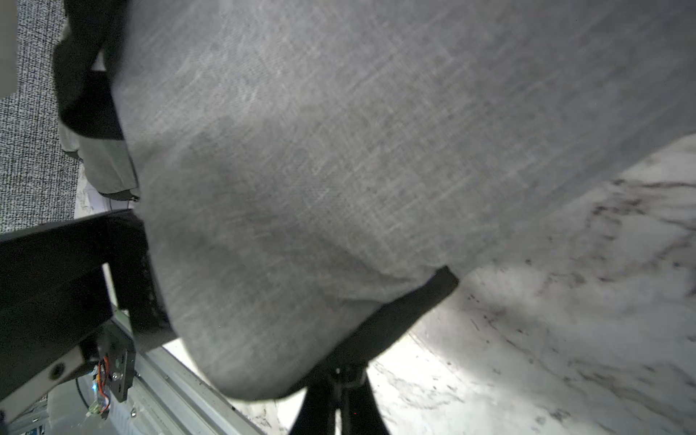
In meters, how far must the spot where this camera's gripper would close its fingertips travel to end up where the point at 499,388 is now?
0.083

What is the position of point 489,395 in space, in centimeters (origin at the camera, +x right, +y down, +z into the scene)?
(7.2, 8.2, 11.9)

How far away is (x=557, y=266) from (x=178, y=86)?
0.171 meters

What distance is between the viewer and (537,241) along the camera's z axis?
0.365ft

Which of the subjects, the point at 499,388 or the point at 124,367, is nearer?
the point at 499,388

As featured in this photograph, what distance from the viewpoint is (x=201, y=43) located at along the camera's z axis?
0.291 feet

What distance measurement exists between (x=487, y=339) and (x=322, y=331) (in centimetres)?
8.8

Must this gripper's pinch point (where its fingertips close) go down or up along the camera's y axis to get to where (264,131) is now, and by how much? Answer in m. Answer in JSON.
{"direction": "up", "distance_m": 0.077}

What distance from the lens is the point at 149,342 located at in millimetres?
121

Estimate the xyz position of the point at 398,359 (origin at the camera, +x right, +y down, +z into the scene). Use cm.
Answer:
(3.3, 7.9, 14.3)

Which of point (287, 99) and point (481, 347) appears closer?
point (287, 99)

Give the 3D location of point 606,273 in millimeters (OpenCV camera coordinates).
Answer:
(108, 22, 100)

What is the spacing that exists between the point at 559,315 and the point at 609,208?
0.046 metres

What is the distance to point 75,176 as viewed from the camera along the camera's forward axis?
507 mm

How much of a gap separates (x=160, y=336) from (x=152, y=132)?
9.1 centimetres

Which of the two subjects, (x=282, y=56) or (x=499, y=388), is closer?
(x=282, y=56)

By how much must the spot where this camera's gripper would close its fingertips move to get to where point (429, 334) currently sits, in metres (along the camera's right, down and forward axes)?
(0.048, 0.011, 0.039)

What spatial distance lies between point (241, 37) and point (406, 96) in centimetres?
6.1

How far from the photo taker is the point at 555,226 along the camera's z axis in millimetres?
108

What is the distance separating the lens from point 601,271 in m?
0.100

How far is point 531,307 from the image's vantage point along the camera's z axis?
0.112 metres

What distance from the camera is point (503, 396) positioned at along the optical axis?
0.381 feet

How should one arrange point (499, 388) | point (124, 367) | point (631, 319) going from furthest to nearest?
point (124, 367)
point (499, 388)
point (631, 319)

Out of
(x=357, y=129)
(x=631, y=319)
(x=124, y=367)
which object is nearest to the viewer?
(x=357, y=129)

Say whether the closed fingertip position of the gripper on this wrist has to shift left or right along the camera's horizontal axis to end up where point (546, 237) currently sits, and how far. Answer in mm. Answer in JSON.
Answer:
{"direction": "right", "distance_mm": 92}

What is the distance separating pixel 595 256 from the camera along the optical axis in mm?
101

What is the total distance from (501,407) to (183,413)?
0.310m
